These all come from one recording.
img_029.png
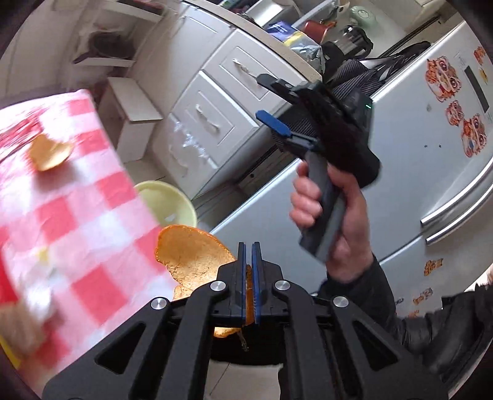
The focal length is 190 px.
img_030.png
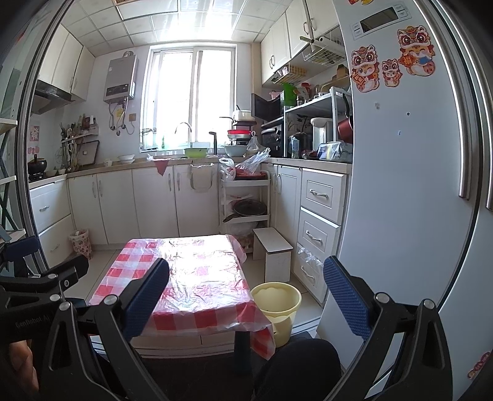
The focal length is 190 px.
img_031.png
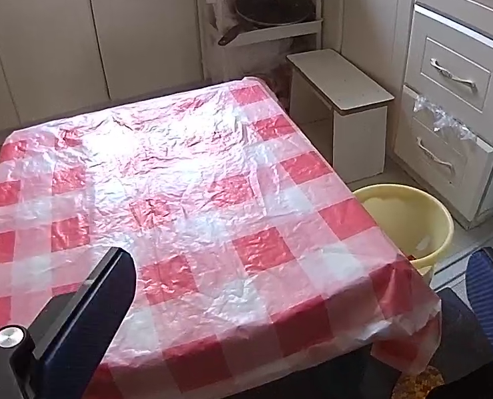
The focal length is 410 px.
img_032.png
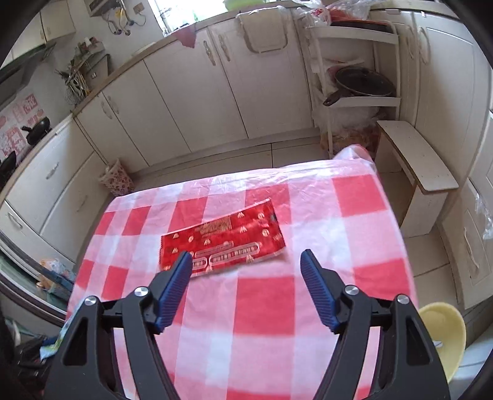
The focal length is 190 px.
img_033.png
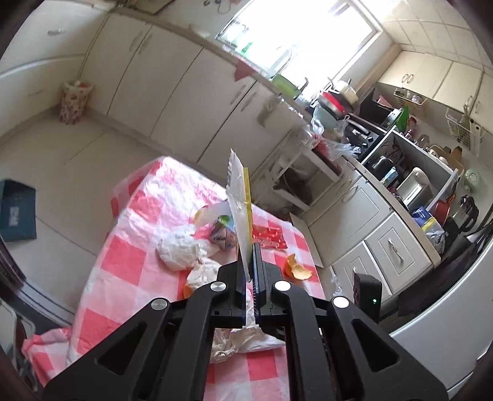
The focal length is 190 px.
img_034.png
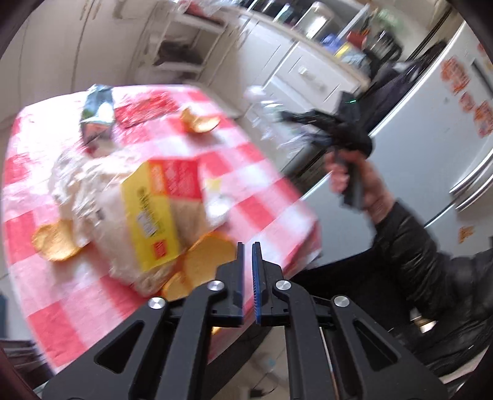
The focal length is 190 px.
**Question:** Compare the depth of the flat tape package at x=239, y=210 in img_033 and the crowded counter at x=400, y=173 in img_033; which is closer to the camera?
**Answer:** flat tape package

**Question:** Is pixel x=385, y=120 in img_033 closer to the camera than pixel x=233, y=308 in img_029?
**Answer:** nope

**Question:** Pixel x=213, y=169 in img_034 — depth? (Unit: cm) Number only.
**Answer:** 32.3

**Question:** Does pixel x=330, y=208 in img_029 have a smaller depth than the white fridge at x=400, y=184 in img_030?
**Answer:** yep

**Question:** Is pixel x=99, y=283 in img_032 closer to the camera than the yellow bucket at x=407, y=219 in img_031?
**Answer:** yep

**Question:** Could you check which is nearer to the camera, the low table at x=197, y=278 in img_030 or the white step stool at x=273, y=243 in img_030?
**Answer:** low table

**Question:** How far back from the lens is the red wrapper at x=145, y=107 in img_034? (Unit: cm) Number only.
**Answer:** 32.1

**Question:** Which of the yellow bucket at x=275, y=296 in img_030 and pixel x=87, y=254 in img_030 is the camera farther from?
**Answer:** pixel x=87, y=254 in img_030

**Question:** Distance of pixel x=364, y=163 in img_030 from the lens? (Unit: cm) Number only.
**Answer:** 43.5

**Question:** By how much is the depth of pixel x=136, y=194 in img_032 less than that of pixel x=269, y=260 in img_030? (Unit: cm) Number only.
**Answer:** 78.3

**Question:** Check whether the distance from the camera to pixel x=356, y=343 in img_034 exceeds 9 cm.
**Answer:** nope

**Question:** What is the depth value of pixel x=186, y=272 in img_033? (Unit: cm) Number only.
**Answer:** 25.8

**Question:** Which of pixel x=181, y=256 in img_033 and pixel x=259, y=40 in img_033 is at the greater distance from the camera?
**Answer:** pixel x=259, y=40 in img_033

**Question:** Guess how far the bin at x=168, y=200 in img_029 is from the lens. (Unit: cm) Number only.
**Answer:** 57.3

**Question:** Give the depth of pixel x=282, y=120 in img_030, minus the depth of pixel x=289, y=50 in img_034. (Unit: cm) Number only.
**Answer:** 83.3

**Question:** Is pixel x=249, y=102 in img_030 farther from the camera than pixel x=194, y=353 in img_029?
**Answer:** yep

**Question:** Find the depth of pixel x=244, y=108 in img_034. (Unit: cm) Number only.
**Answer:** 93.6

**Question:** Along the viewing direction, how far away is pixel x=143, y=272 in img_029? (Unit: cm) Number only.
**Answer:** 20.4

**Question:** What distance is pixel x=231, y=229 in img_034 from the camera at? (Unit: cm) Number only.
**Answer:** 26.9

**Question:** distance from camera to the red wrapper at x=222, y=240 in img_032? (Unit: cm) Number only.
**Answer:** 20.6

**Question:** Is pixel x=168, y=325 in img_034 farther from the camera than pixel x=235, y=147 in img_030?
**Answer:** nope

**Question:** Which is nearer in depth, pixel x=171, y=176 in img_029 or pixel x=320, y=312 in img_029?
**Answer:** pixel x=320, y=312 in img_029

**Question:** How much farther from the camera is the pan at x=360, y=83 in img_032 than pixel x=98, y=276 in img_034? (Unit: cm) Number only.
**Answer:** 40.1

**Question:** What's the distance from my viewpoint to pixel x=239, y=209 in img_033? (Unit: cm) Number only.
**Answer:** 10.7

